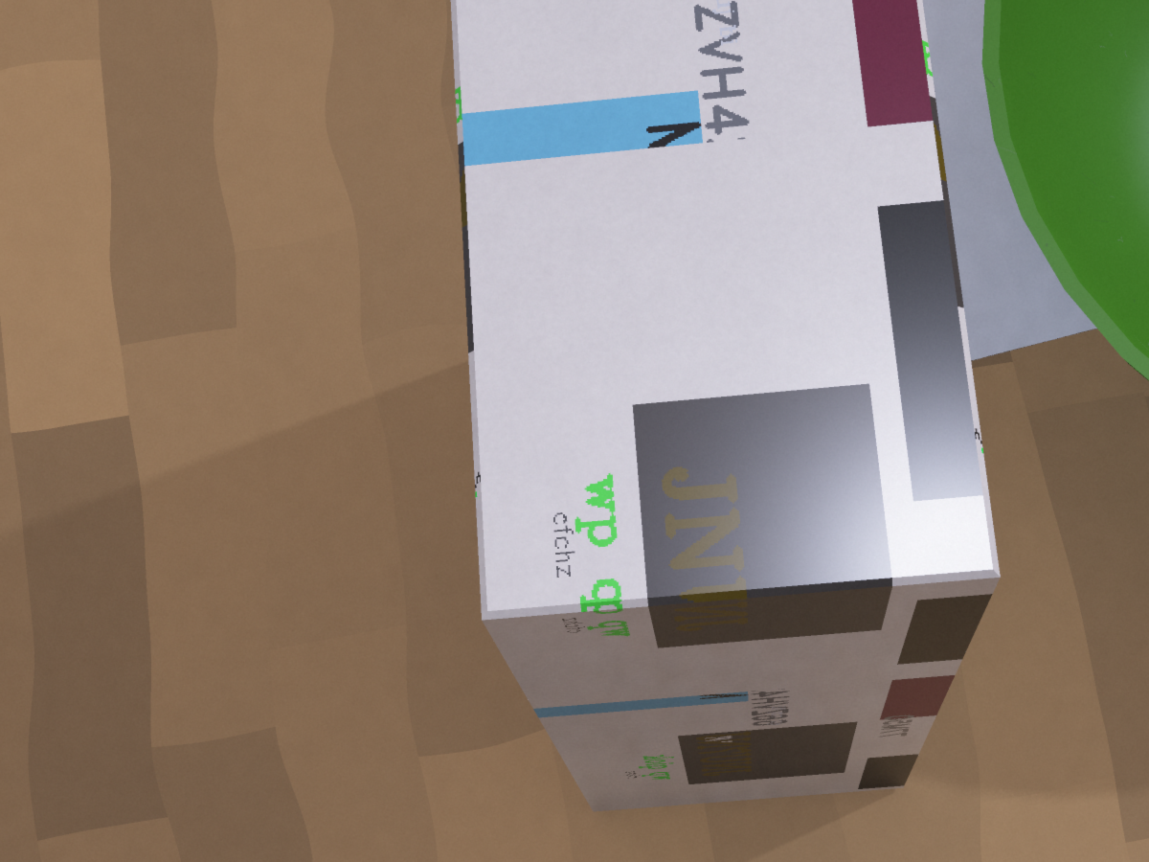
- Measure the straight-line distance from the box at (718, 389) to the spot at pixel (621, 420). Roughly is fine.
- 12mm
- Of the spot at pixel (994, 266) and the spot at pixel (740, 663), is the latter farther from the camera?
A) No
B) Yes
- A
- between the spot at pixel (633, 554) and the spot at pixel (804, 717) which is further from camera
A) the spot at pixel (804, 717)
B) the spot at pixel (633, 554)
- A
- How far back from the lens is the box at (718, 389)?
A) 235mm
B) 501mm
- A
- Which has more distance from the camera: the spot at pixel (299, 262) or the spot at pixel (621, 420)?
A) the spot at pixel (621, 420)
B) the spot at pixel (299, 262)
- B
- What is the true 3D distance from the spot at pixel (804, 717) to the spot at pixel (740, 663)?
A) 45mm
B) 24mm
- A
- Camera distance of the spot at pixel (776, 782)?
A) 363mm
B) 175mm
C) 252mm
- A
